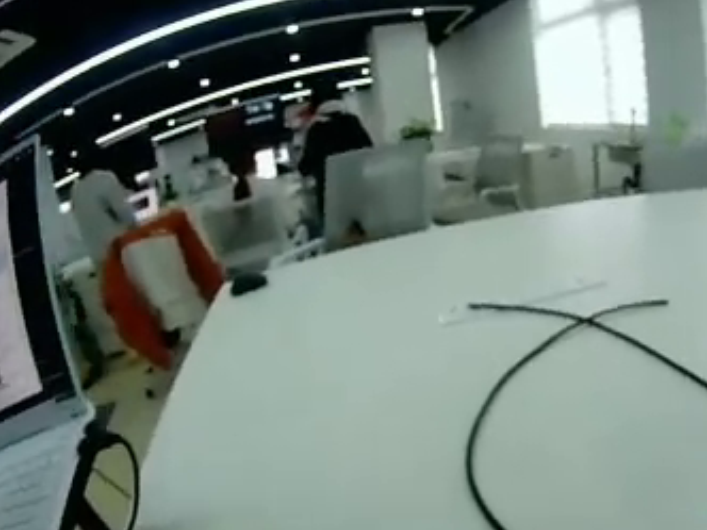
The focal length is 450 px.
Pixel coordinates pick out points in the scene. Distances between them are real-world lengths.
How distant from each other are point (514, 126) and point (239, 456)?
4.975m

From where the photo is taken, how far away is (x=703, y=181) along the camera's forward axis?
1352 millimetres

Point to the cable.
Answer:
(471,443)

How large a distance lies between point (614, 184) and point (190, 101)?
5.557 meters

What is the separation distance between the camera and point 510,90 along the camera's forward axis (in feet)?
15.248

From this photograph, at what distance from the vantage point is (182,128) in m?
6.065

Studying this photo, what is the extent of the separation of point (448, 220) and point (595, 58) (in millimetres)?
1974

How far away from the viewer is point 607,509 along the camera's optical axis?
0.269 m

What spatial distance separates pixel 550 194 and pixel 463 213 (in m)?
0.815

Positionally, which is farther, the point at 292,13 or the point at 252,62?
the point at 252,62

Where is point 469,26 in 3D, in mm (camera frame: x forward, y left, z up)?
(5241, -1263, 3207)

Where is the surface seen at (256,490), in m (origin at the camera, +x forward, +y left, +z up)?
(0.415, 0.112, -0.220)

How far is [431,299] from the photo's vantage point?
0.770m

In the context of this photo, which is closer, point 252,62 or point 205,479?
point 205,479

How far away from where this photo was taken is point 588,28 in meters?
3.117

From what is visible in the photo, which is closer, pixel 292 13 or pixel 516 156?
pixel 516 156

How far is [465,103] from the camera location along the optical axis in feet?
18.999

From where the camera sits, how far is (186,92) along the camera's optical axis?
19.376 ft
